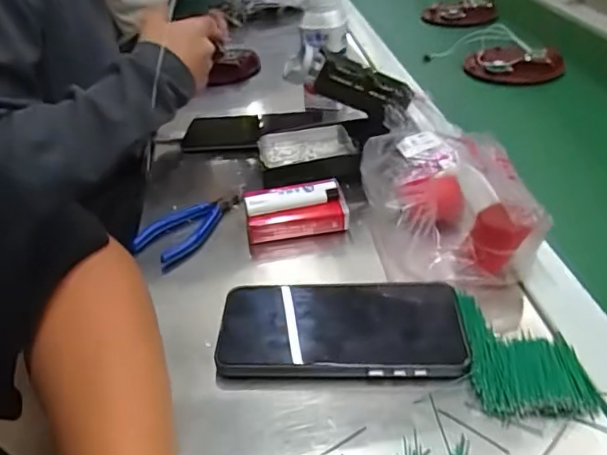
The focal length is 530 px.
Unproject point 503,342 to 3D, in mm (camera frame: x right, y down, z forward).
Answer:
(128, 74, 347)

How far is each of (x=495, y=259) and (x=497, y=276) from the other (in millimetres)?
13

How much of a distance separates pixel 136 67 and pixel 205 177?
136 millimetres

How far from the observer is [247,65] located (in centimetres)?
78.9

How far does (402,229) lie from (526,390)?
13.6 centimetres

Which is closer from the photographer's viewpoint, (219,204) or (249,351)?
(249,351)

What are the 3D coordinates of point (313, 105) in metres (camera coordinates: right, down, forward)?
(0.012, -0.154, 0.683)

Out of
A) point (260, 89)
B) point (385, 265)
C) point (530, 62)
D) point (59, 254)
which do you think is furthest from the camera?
point (260, 89)

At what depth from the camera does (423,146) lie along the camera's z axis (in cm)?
43.0

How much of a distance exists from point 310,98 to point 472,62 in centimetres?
23.4

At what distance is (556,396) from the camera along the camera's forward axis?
313 mm

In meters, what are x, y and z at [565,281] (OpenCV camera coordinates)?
(0.189, 0.040, 0.396)

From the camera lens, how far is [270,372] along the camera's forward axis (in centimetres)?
34.0

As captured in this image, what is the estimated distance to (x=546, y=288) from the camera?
395 mm

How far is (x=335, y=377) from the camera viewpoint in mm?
341

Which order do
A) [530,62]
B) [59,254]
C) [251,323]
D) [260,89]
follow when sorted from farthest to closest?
[260,89] > [530,62] > [251,323] > [59,254]

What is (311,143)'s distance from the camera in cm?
58.7

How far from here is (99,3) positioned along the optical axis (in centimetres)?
61.3

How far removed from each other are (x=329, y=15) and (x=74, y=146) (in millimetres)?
323

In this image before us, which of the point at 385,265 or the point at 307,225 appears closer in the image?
the point at 385,265

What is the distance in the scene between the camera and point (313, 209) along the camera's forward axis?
0.461 meters

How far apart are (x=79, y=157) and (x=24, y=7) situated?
161 millimetres
